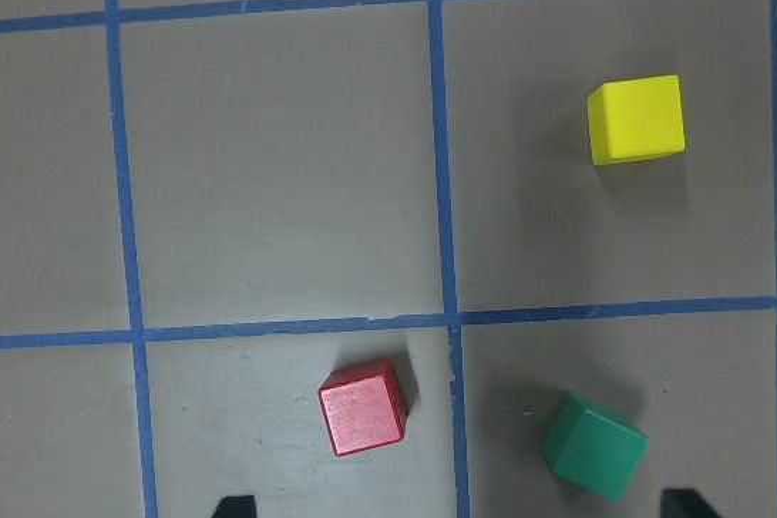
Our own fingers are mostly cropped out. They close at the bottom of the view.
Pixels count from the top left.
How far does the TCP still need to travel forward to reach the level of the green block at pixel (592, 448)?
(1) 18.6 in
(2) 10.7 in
(2) 10.7 in
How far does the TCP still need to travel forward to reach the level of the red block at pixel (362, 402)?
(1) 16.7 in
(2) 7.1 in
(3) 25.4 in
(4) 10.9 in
(4) 10.9 in
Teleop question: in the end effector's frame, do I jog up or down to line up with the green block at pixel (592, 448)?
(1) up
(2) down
(2) down
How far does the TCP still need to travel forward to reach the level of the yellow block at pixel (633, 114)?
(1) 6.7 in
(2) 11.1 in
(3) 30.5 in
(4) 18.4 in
(2) 11.1 in
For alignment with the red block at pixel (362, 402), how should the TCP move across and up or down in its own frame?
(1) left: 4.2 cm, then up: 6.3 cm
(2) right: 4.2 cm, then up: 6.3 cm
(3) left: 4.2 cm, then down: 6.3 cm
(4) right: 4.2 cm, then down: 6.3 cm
(3) left: 4.2 cm, then down: 6.3 cm
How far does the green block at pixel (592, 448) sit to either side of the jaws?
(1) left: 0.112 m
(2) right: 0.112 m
(2) right: 0.112 m
